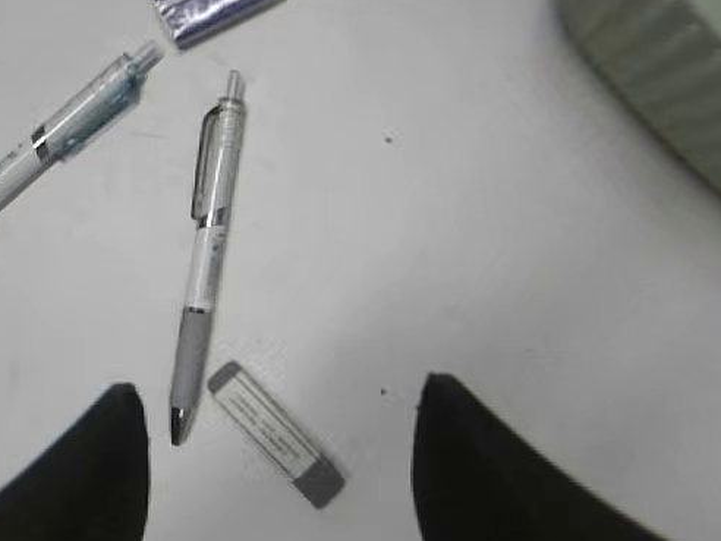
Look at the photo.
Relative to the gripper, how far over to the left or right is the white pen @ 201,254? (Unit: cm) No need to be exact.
Left by 3 centimetres
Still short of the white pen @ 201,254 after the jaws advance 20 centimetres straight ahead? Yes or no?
No
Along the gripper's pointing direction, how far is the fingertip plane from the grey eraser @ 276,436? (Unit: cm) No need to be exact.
12 centimetres
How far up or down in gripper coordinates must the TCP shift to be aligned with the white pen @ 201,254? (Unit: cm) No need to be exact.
Down by 3 centimetres
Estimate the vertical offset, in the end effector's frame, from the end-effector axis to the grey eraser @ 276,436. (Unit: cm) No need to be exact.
Down by 9 centimetres
